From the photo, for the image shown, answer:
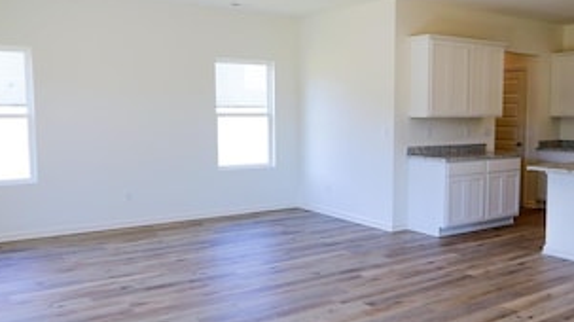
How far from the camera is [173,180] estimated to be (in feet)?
23.3

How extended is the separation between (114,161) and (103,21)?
5.14ft

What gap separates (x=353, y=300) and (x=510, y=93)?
200 inches

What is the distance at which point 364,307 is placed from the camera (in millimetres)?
4019

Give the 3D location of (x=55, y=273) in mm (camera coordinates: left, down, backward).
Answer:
(1919, 947, -5063)

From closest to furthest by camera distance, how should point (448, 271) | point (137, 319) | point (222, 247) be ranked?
point (137, 319) → point (448, 271) → point (222, 247)

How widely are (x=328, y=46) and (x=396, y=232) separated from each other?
253cm

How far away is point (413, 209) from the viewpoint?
6392mm

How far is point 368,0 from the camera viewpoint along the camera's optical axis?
6365mm

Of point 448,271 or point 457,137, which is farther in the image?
point 457,137

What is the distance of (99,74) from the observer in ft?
21.5

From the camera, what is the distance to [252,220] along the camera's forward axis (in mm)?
7147

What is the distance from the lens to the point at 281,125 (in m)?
7.77

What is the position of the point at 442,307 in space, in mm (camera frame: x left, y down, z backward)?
(-1112, 1043, -3951)

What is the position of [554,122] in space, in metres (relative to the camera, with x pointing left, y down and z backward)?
(-3.92, -0.57, -7.90)

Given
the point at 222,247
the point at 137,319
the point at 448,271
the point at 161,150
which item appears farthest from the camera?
the point at 161,150

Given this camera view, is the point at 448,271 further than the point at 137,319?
Yes

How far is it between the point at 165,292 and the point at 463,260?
2.63 meters

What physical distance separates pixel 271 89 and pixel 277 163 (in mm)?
1005

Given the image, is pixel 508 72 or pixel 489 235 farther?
pixel 508 72

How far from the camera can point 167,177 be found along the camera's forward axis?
7058 millimetres

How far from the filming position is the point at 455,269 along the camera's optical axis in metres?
4.85

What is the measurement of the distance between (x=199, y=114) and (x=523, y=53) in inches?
173
